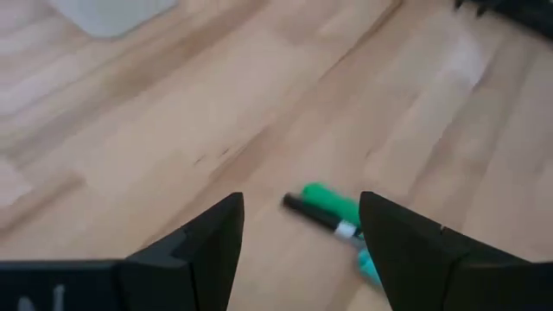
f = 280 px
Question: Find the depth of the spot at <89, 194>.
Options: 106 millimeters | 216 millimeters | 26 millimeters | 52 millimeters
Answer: 216 millimeters

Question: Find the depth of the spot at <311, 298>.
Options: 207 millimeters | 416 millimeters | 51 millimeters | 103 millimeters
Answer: 207 millimeters

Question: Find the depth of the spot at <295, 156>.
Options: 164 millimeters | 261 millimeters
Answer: 261 millimeters

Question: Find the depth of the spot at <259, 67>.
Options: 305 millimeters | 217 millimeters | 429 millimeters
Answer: 305 millimeters

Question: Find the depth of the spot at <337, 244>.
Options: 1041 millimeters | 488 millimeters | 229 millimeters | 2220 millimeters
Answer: 229 millimeters

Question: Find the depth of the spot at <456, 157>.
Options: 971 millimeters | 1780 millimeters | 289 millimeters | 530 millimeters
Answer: 289 millimeters

